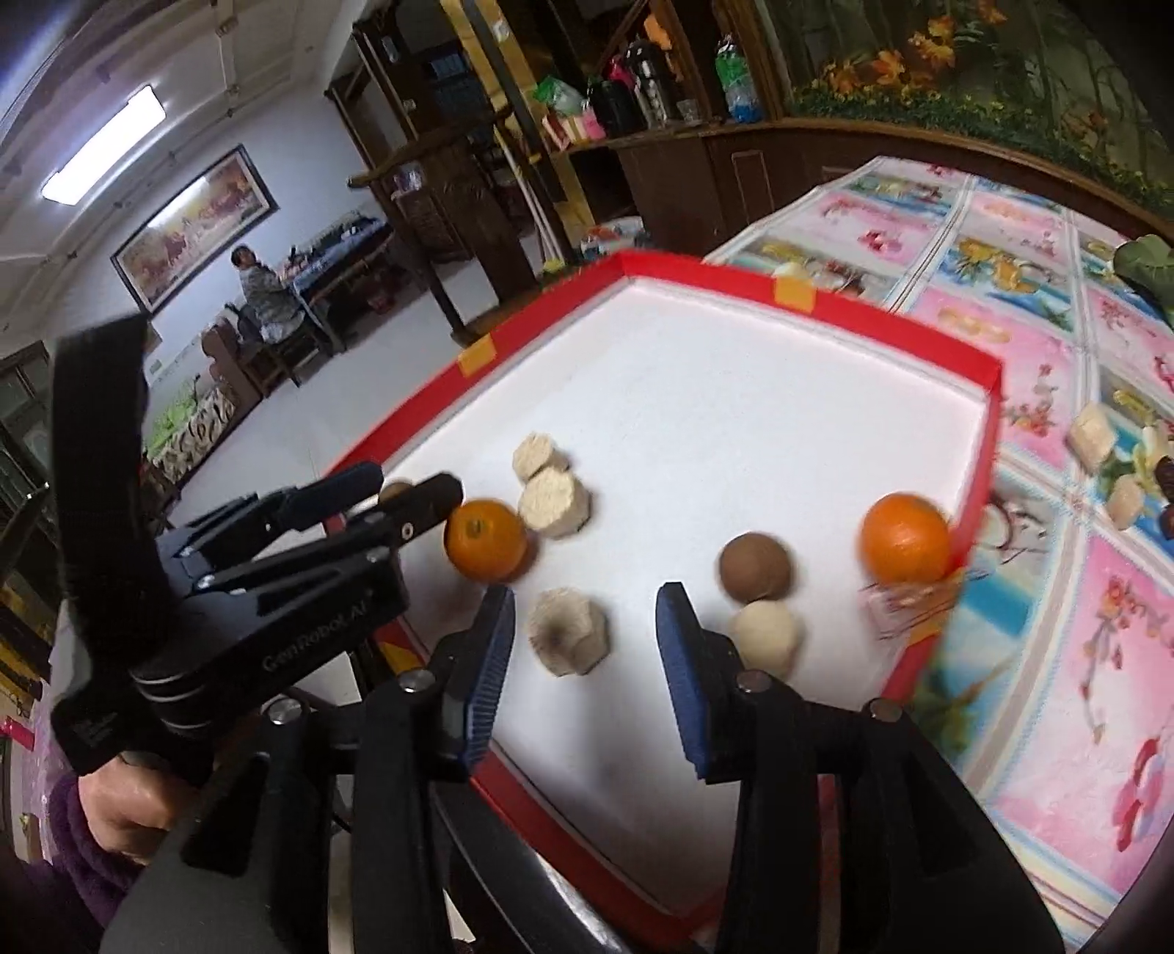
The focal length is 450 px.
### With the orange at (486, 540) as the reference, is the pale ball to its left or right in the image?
right

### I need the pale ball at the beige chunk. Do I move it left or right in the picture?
left

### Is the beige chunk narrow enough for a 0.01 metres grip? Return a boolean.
False

